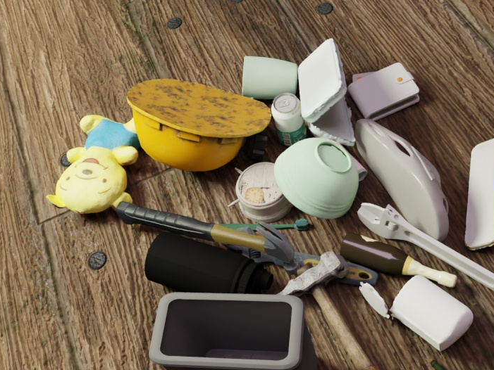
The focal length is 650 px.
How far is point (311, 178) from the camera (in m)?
1.046
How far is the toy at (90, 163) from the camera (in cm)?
120.5
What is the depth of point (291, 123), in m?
1.153
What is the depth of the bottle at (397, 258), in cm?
102.5
